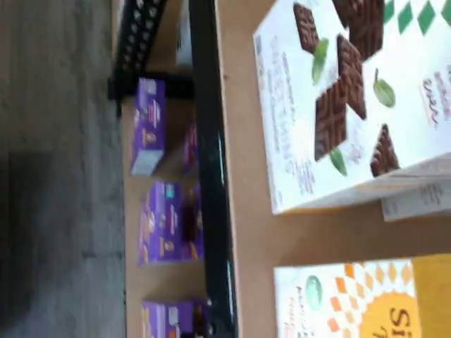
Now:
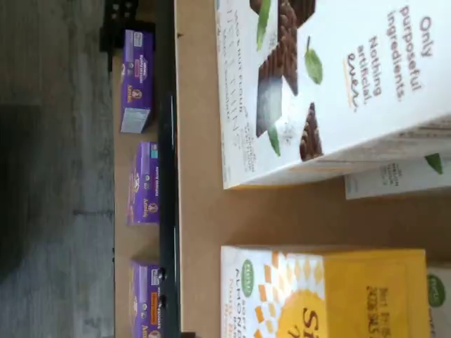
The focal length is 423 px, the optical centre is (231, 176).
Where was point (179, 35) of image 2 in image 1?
[225, 77]
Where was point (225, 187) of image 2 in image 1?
[275, 212]
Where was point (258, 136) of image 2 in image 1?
[317, 160]
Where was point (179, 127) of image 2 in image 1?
[230, 157]
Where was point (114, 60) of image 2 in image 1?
[122, 107]
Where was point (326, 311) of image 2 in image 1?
[418, 307]
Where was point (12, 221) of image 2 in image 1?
[22, 266]
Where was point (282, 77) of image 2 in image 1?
[347, 105]
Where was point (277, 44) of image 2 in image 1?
[339, 77]
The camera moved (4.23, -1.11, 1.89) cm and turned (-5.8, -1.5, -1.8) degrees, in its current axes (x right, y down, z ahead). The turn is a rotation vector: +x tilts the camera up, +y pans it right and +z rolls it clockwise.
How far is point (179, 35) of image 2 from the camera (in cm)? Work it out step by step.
Match in image 1: (225, 77)
Lens distortion: small
Without the rotation = (225, 77) rotated by (5.8, 1.5, 1.8) degrees = (240, 31)
Disparity in x = 240 - 179 = 61 px
Pixels from centre = 240 - 231 = 9 px
Depth = (focal length * move right - pixels from centre * move ahead) / disparity = (423 * 4.23 - 9 * 1.89) / 61 = (1789.29 - 17.01) / 61 = 1772.28 / 61 = 29.1 cm
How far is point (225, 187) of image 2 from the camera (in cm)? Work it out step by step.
Match in image 1: (275, 212)
Lens distortion: small
Without the rotation = (275, 212) rotated by (5.8, 1.5, 1.8) degrees = (286, 171)
Disparity in x = 286 - 225 = 61 px
Pixels from centre = 286 - 231 = 55 px
Depth = (focal length * move right - pixels from centre * move ahead) / disparity = (423 * 4.23 - 55 * 1.89) / 61 = (1789.29 - 103.95) / 61 = 1685.34 / 61 = 27.6 cm
